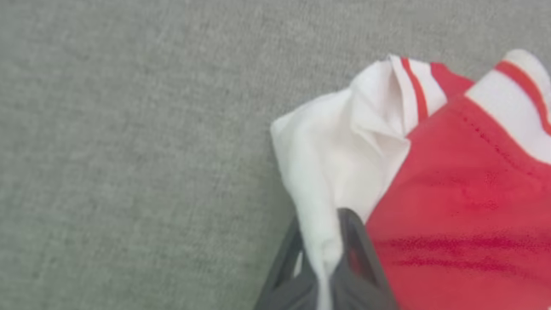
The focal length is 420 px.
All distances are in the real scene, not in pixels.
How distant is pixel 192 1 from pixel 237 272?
0.10m

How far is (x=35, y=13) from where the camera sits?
0.15m

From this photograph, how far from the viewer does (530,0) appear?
211mm

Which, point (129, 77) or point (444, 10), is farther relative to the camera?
point (444, 10)

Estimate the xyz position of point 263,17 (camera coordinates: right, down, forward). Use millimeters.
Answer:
(-4, -52, 168)

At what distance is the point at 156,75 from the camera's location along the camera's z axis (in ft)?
0.48

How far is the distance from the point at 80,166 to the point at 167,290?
44 mm

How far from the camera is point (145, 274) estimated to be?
119 millimetres

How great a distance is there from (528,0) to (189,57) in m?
0.18

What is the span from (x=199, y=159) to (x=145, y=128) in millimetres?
19

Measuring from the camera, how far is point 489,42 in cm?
18.7

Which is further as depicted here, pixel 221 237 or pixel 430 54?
pixel 430 54

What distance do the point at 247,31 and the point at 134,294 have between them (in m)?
0.10

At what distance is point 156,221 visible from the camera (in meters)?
0.13

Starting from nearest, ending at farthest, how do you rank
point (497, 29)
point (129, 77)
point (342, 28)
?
point (129, 77) < point (342, 28) < point (497, 29)

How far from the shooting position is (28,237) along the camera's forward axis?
0.12m

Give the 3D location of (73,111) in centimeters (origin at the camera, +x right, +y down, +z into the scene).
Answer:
(-6.0, -1.3, 13.8)

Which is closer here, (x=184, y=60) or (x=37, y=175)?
(x=37, y=175)

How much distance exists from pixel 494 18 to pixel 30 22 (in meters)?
0.19

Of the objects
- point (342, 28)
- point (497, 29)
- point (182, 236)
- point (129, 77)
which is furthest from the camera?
point (497, 29)

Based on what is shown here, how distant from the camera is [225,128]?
14.2 cm

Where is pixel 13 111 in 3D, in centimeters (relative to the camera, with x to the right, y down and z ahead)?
(-7.5, -1.2, 13.5)

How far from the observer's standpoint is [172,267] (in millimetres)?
121
